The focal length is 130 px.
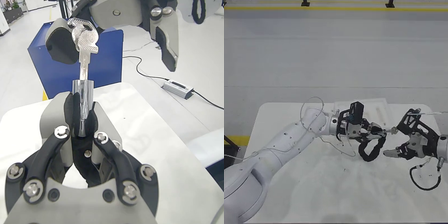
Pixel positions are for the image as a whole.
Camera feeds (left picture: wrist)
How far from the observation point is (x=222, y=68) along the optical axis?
187.5 cm

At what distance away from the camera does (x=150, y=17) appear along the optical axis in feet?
0.394

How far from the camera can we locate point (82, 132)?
0.109 metres

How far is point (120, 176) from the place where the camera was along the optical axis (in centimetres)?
7.0

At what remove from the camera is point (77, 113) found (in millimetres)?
109

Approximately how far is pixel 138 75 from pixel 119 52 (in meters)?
1.285

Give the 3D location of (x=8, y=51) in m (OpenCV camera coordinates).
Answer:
(-2.691, -1.591, 2.768)

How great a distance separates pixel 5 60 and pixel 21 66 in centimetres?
78.8

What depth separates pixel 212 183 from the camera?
0.331m

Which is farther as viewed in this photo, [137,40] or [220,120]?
[137,40]

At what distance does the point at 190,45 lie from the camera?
7.928 ft

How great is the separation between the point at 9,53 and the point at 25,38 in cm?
125.0

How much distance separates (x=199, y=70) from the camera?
6.076ft

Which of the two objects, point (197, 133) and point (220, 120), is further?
point (220, 120)

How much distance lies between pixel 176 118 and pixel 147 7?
128.8 cm

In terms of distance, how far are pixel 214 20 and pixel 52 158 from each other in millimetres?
4903

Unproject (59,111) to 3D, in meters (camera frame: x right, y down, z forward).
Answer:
(-0.039, 0.000, 0.093)

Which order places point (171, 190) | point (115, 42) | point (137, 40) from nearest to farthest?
point (171, 190), point (115, 42), point (137, 40)

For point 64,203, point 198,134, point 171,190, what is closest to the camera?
point 64,203

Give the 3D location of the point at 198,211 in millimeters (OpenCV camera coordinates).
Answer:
(178, 203, 293)

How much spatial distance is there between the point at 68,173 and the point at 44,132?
0.298 m

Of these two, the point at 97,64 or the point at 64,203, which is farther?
the point at 97,64

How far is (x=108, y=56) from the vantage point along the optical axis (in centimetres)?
57.4
